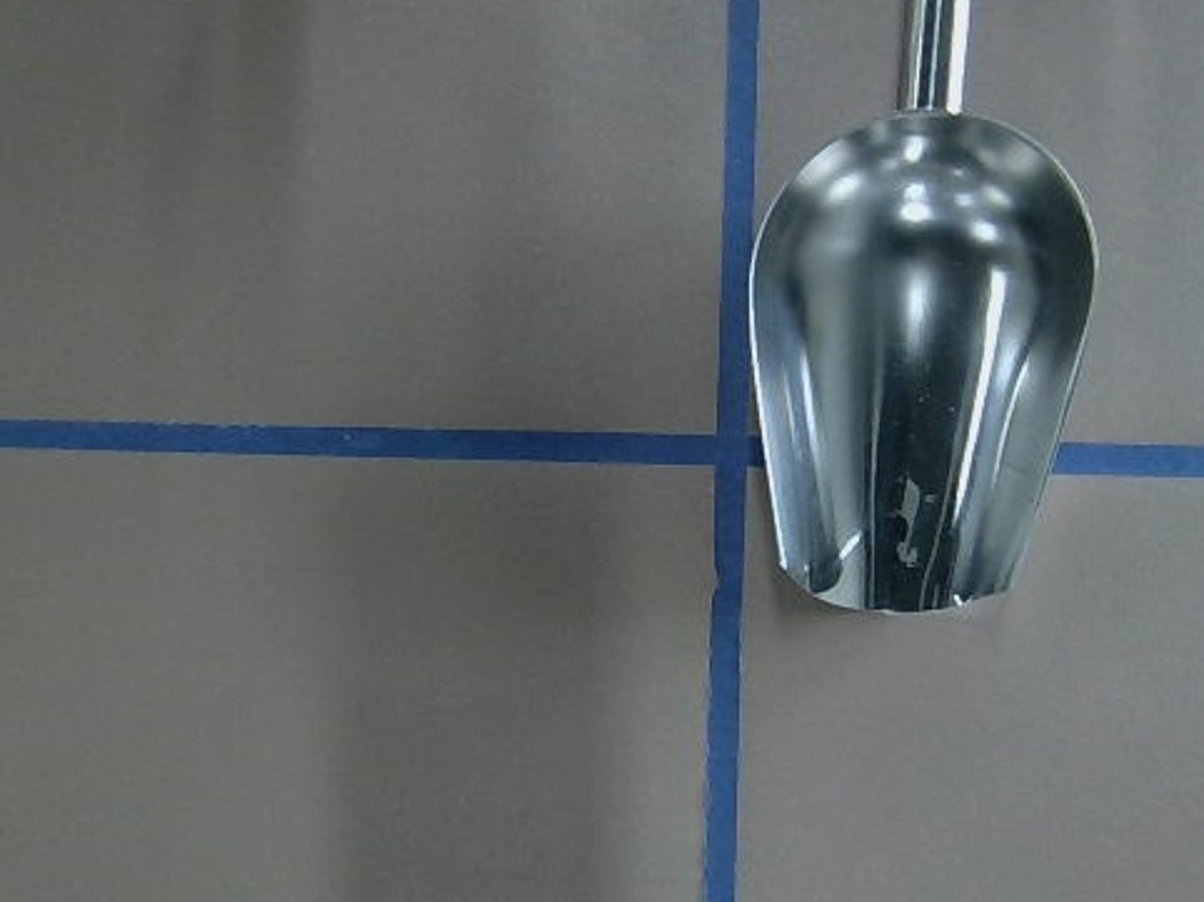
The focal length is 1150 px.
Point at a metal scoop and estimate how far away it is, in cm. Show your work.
Position in the image: (927, 363)
Opposite edges: (758, 238), (1092, 238)
Span in the image = 1092 - 758 = 334 px
Physical span: about 9.3 cm
Depth = focal length * physical span / span in the image = 1150 * 9.3 / 334 = 32.0 cm
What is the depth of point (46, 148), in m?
0.403
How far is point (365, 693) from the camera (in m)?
0.379
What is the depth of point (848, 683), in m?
0.365
